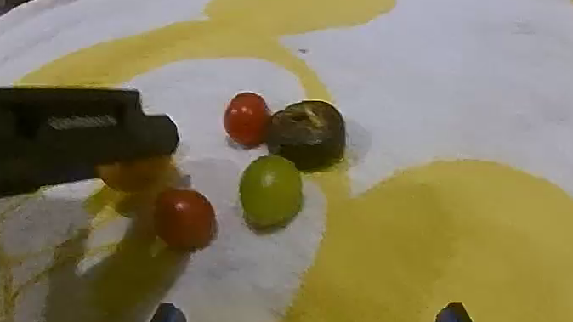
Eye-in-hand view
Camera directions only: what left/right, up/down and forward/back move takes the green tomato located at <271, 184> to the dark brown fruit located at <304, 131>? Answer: right 1.4 centimeters, up 2.5 centimeters and forward 2.3 centimeters
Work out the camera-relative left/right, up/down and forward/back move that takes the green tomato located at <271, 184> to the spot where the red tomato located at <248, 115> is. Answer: left 1.5 centimeters, up 3.5 centimeters and forward 4.2 centimeters
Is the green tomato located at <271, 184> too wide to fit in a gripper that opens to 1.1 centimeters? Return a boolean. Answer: true
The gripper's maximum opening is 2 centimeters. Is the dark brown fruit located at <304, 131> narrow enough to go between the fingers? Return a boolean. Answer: false
